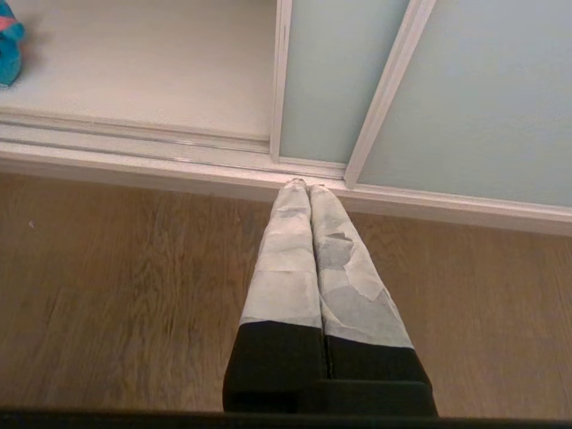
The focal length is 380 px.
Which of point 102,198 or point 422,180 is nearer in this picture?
point 422,180

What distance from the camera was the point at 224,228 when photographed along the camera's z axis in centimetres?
74.0

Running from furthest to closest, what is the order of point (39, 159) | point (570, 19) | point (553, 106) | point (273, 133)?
point (39, 159) > point (273, 133) > point (553, 106) > point (570, 19)

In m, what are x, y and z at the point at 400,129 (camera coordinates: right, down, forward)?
(0.168, -0.125, 0.570)

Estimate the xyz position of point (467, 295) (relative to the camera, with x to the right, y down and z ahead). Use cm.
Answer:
(33.6, 15.0, 72.3)

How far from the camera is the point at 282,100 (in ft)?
1.915

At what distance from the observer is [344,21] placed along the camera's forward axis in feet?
1.512

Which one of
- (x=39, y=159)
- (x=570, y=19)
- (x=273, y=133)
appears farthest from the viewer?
(x=39, y=159)

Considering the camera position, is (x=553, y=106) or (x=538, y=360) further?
(x=538, y=360)

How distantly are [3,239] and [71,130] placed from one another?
0.240 metres

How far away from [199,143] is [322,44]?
0.336 metres

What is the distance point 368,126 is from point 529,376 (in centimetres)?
51.5

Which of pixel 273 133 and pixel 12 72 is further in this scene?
pixel 12 72

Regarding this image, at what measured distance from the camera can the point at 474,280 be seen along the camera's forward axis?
0.736 m

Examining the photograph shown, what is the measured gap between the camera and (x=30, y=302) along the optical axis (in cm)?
65.0

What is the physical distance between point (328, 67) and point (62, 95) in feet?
1.831

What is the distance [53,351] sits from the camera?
61.9cm

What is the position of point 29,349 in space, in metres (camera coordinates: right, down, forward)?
(-0.428, 0.225, 0.618)

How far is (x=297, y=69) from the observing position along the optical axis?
53.0 cm

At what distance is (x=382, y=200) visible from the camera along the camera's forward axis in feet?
2.424

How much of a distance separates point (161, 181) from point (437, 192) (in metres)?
0.521

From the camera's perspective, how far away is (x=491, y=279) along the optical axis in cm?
74.0

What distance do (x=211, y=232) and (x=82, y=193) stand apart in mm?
273
